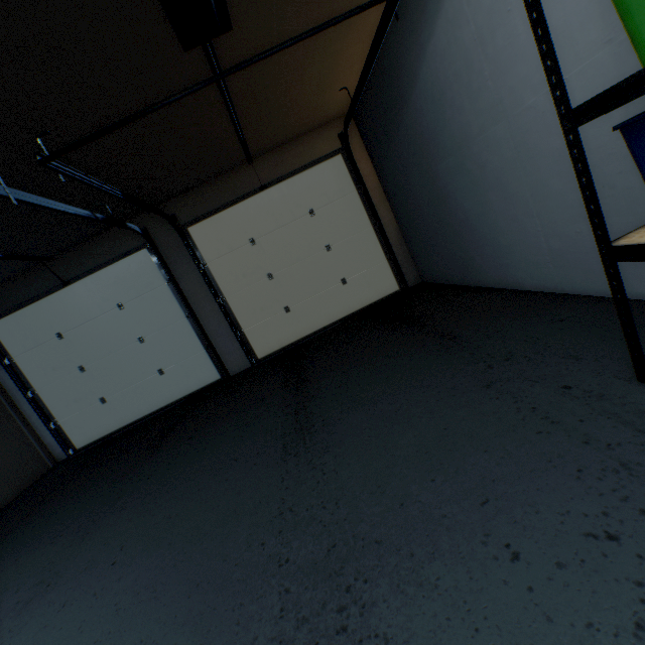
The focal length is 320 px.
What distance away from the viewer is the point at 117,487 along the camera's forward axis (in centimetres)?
271

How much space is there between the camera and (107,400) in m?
4.53

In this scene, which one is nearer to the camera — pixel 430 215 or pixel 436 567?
pixel 436 567

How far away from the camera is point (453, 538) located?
102 cm

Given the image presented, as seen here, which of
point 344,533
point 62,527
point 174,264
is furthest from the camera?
point 174,264

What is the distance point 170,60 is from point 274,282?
2.71 meters

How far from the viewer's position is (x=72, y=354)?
173 inches

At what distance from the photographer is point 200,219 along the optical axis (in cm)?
428

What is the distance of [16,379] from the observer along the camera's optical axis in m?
4.34

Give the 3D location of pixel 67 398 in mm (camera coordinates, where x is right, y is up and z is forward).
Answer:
(-3543, -1055, 4473)

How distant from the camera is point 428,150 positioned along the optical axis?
2.99 m

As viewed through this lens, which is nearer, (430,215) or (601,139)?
(601,139)

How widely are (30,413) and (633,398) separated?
6234 millimetres

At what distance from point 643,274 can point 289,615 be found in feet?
7.34

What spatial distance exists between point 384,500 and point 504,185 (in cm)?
224

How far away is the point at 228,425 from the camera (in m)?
2.86

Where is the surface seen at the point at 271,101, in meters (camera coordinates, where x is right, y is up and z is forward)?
(-0.48, 2.10, 3.06)

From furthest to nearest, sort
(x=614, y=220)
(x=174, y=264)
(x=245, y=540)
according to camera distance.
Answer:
(x=174, y=264)
(x=614, y=220)
(x=245, y=540)

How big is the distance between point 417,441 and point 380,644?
0.79 metres

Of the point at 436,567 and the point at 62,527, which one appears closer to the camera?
the point at 436,567

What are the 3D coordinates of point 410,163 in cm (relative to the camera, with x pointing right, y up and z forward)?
(93, 168, 341)

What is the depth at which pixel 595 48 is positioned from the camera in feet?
4.68

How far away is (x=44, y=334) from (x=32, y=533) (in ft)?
8.79
